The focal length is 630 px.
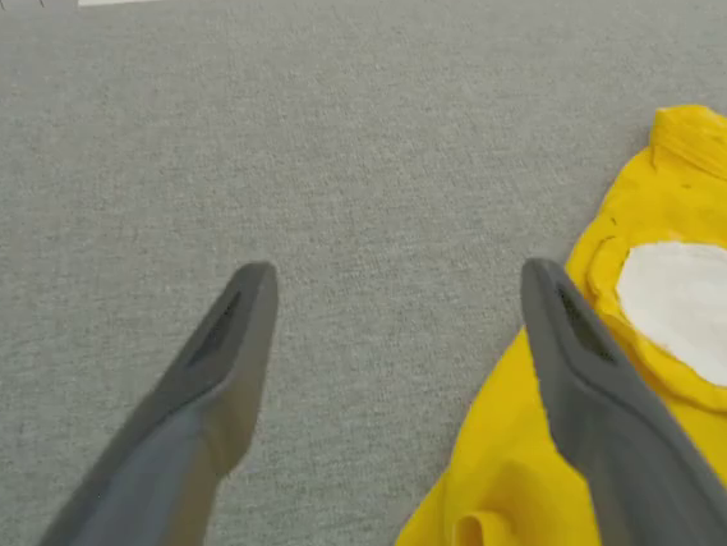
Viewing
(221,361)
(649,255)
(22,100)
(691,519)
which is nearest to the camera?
(691,519)

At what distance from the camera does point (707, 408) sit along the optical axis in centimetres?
17.4

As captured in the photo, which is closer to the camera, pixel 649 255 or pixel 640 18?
pixel 649 255

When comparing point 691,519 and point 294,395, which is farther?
point 294,395

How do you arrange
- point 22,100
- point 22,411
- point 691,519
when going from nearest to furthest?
point 691,519 < point 22,411 < point 22,100

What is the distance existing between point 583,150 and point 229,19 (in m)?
0.197

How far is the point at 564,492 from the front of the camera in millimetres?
152

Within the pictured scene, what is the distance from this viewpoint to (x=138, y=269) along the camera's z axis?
0.214 metres

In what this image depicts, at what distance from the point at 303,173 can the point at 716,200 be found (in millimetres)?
154

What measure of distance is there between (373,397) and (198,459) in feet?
0.356

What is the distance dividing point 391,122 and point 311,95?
0.040 metres

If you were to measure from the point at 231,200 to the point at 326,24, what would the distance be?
0.140 meters

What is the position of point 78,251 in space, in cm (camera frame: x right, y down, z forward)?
(-9.9, -0.8, 22.0)

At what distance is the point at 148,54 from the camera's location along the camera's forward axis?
0.989 ft

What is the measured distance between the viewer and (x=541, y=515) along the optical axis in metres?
0.150

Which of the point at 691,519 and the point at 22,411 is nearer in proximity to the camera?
the point at 691,519

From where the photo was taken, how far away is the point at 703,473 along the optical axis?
0.075 m

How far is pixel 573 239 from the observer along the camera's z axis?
0.222 m

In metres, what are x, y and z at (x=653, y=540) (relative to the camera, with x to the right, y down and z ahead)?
(0.032, 0.030, 0.071)

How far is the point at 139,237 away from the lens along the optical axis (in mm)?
223

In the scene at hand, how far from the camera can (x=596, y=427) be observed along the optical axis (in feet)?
0.284

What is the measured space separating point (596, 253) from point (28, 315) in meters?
0.185

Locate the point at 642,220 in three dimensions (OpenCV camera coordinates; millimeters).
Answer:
(98, -19, 219)
